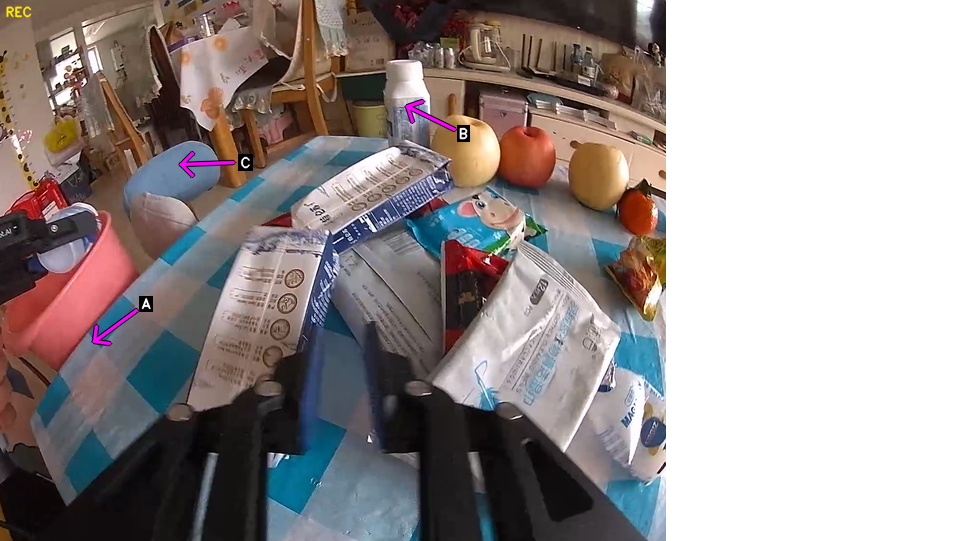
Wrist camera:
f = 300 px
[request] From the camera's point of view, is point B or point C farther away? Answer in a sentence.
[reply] Between point C and point B, the object deeper in the scene is point C.
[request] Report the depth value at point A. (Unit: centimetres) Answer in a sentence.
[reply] Seen from the camera, point A lies at a depth of 21.2 cm.
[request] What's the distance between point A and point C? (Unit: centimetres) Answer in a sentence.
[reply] Point C lies at a distance from point A of about 50.4 cm.
